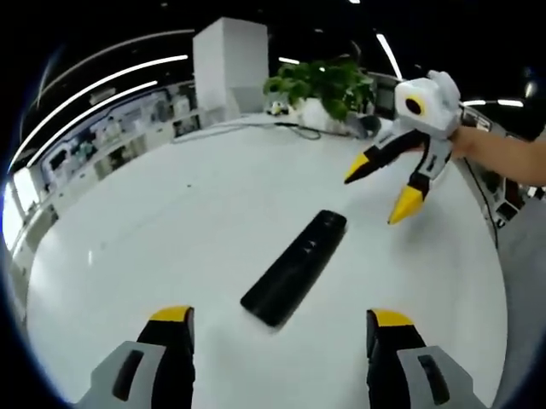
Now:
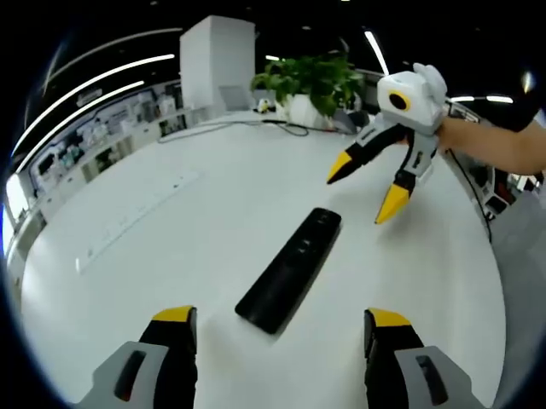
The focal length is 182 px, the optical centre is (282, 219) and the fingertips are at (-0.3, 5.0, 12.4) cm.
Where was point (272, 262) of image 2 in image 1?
[278, 260]
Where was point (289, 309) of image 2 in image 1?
[291, 304]
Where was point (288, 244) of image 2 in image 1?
[294, 243]
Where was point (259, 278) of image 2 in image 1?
[265, 274]
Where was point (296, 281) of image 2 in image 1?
[299, 278]
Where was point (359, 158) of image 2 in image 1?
[376, 161]
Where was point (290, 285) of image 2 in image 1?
[293, 281]
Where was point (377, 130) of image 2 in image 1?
[394, 135]
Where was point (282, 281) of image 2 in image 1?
[286, 278]
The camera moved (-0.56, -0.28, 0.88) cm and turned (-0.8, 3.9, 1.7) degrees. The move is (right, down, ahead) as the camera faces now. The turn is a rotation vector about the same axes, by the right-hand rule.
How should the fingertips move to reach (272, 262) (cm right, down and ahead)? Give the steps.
Same point in image 1: (278, 260)
Lens distortion: small
Without the rotation = (278, 260) rotated by (0.8, -3.9, -1.7) degrees = (267, 258)
Disparity in x = 267 - 272 = -5 px, too small to triangulate
Depth ≈ 16.8 cm
Right of the camera = (x - centre x) · depth / focal length = (272 - 282) · 16.8 / 182 = -0.9 cm
Down from the camera = (y - centre y) · depth / focal length = (262 - 219) · 16.8 / 182 = 4.0 cm
From the fingertips = (right, down, depth) - fingertips = (-0.9, 4.0, 16.8) - (-0.3, 5.0, 12.4) = (-0.6, -1.0, 4.4) cm
Is that point where the fingertips would close? no
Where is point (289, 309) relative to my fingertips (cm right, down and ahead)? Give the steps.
Same point in image 1: (291, 304)
Lens distortion: small
Without the rotation = (291, 304) rotated by (0.8, -3.9, -1.7) degrees = (281, 301)
Disparity in x = 281 - 289 = -8 px, too small to triangulate
Depth ≈ 13.6 cm
Right of the camera ≈ 0.6 cm
Down from the camera ≈ 7.4 cm
From the fingertips = (right, down, depth) - fingertips = (0.6, 7.4, 13.6) - (-0.3, 5.0, 12.4) = (0.9, 2.4, 1.2) cm
Is that point where the fingertips would close? no
